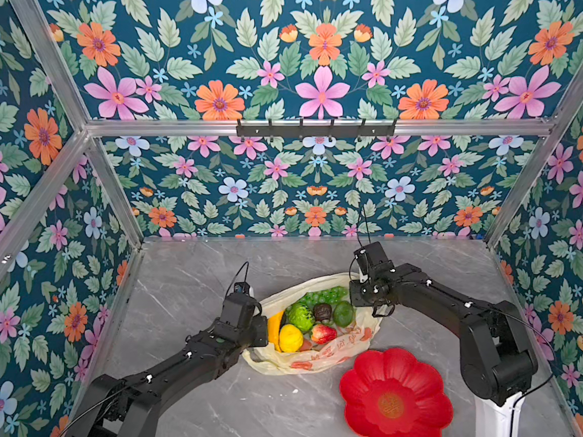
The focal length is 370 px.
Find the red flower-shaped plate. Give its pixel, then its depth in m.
(396, 401), 0.891 m
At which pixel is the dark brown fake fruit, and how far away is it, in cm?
(323, 312), 99.7 cm
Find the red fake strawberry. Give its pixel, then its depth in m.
(321, 333), 0.963 m
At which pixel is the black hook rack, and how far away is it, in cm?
(270, 131), 93.5 cm
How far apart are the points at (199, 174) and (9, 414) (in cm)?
72.4
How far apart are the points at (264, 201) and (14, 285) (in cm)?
66.7
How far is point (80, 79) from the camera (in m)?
0.87
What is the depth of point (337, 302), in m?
1.04
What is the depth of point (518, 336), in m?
0.55
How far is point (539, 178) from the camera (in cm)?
104.3
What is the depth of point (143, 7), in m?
0.76
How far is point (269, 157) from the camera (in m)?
1.04
